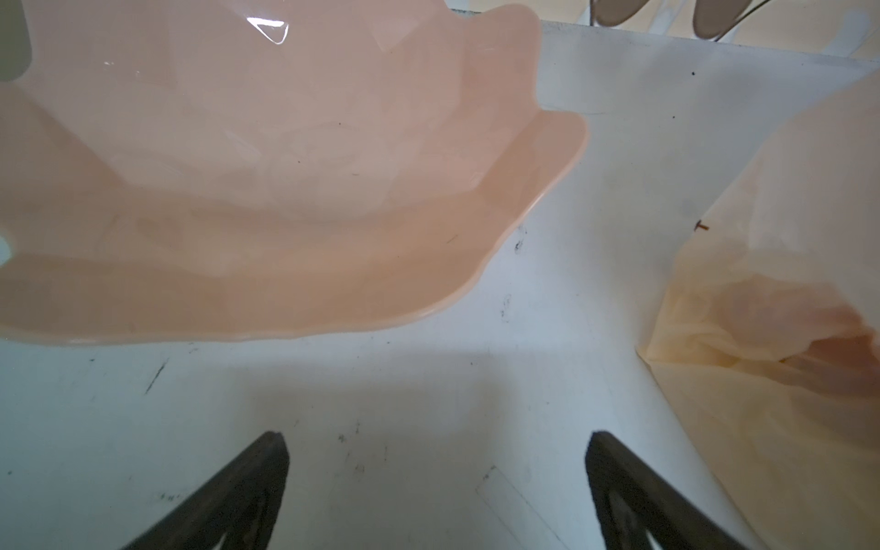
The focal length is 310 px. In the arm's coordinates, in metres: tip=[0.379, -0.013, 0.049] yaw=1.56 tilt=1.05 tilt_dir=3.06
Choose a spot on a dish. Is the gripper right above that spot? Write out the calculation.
Dish: pixel (266, 166)
Where the gripper would land: (428, 456)
Gap right in the picture: about -0.097 m
Gap up in the picture: about 0.138 m
Picture right, in the arm's axes = (cos(yaw), sin(yaw)) = (cos(1.56), sin(1.56)) = (0.011, 1.000)
Picture up, in the arm's axes = (-sin(yaw), cos(yaw)) = (-1.000, 0.011)
Move = gap right * picture right + gap up * picture up = -0.097 * (0.011, 1.000) + 0.138 * (-1.000, 0.011) = (-0.139, -0.095) m
New position = tip + move = (0.379, -0.013) + (-0.139, -0.095) = (0.240, -0.108) m
Distance to move = sqrt((-0.139)^2 + (-0.095)^2) = 0.168 m
Lined up (within 0.02 m)? 0.168 >= 0.02, so no
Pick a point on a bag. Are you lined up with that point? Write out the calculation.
Bag: pixel (785, 357)
Where the gripper would land: (428, 456)
Gap right in the picture: about 0.159 m
Gap up in the picture: about 0.035 m
Picture right, in the arm's axes = (cos(yaw), sin(yaw)) = (cos(1.56), sin(1.56)) = (0.011, 1.000)
Picture up, in the arm's axes = (-sin(yaw), cos(yaw)) = (-1.000, 0.011)
Move = gap right * picture right + gap up * picture up = 0.159 * (0.011, 1.000) + 0.035 * (-1.000, 0.011) = (-0.033, 0.159) m
New position = tip + move = (0.379, -0.013) + (-0.033, 0.159) = (0.346, 0.146) m
Distance to move = sqrt((-0.033)^2 + 0.159^2) = 0.162 m
Lined up (within 0.02 m)? 0.162 >= 0.02, so no
